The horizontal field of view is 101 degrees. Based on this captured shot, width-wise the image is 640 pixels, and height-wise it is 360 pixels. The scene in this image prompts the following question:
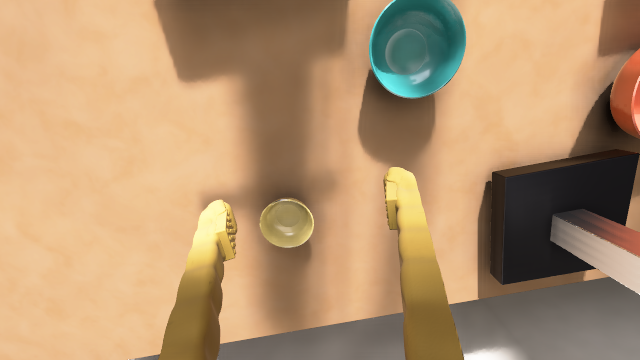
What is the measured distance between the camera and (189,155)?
0.371 meters

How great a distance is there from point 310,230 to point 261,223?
2.74 inches

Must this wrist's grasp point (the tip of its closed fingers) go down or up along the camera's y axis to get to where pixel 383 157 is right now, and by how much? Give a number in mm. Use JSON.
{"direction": "up", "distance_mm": 46}

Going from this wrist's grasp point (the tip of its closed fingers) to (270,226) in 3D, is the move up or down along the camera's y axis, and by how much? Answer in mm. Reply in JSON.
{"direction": "down", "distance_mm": 56}

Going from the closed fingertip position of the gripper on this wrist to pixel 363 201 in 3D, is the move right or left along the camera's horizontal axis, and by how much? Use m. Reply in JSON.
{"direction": "right", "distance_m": 0.073}

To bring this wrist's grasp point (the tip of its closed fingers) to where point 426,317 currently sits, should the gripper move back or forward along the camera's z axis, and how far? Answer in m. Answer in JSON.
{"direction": "back", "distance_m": 0.107}

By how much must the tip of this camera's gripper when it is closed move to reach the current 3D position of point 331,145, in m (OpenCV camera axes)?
(0.023, -0.062, 0.201)

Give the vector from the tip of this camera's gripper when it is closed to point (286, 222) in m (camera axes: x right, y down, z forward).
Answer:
(-0.044, 0.051, 0.228)

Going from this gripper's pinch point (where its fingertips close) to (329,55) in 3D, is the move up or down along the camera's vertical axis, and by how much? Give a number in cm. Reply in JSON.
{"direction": "up", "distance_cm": 17.3}

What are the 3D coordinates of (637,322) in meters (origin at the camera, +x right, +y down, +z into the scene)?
(0.924, 0.415, 0.770)

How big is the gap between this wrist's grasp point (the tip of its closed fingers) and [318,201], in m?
0.227

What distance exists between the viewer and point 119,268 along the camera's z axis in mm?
423

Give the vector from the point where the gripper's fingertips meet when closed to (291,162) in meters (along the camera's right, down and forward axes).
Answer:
(-0.034, -0.039, 0.207)

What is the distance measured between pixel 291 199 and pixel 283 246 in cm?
7.3

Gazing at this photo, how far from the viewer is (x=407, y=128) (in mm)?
370

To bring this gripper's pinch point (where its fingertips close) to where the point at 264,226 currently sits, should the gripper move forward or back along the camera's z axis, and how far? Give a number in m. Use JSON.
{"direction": "forward", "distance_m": 0.207}

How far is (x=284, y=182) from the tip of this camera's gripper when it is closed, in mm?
220

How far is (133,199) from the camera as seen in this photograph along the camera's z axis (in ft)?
1.275

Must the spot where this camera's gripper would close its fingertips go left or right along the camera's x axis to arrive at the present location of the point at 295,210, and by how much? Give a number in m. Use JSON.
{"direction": "left", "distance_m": 0.029}

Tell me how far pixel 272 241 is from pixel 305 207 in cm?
7.2
